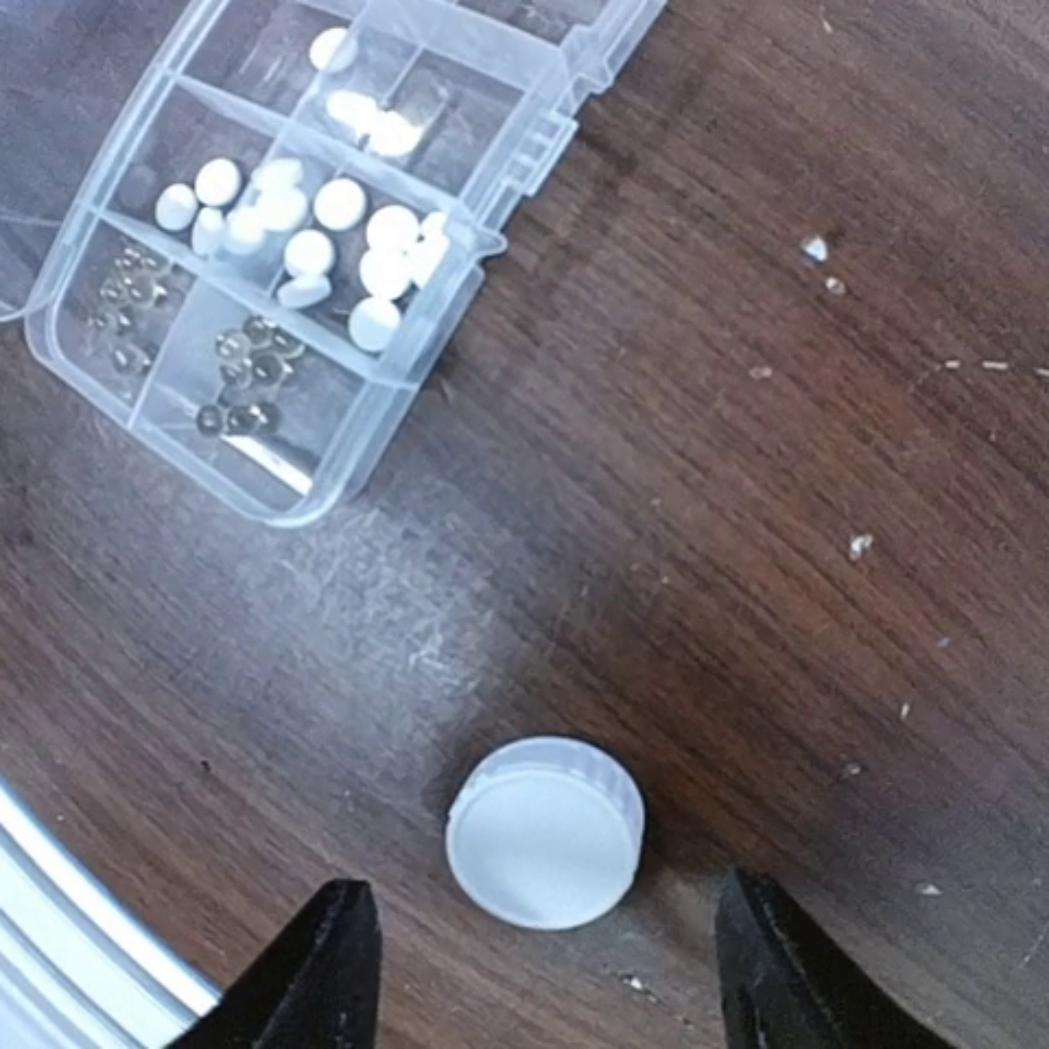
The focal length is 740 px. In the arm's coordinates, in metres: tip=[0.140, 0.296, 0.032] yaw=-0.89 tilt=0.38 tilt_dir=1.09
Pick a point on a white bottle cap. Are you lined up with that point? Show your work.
White bottle cap: at (547, 824)
Going straight down, the gripper lands at: (558, 878)
Gap right in the picture: about -0.002 m
Gap up in the picture: about 0.009 m
Picture right, in the arm's axes = (cos(yaw), sin(yaw)) = (cos(-0.89), sin(-0.89)) = (0.629, -0.777)
Picture up, in the arm's axes = (-sin(yaw), cos(yaw)) = (0.777, 0.629)
Move = gap right * picture right + gap up * picture up = -0.002 * (0.629, -0.777) + 0.009 * (0.777, 0.629) = (0.006, 0.007) m
Goal = tip + move = (0.140, 0.296) + (0.006, 0.007) = (0.146, 0.303) m
Distance to move = sqrt(0.006^2 + 0.007^2) = 0.009 m
Lined up (within 0.02 m)? 0.009 < 0.02, so yes
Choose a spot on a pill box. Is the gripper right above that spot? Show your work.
Pill box: at (12, 136)
Going straight down, the gripper lands at: (558, 878)
Gap right in the picture: about -0.116 m
Gap up in the picture: about 0.138 m
Picture right, in the arm's axes = (cos(yaw), sin(yaw)) = (cos(-0.89), sin(-0.89)) = (0.629, -0.777)
Picture up, in the arm's axes = (-sin(yaw), cos(yaw)) = (0.777, 0.629)
Move = gap right * picture right + gap up * picture up = -0.116 * (0.629, -0.777) + 0.138 * (0.777, 0.629) = (0.034, 0.177) m
Goal = tip + move = (0.140, 0.296) + (0.034, 0.177) = (0.174, 0.473) m
Distance to move = sqrt(0.034^2 + 0.177^2) = 0.180 m
Lined up (within 0.02 m)? 0.180 >= 0.02, so no
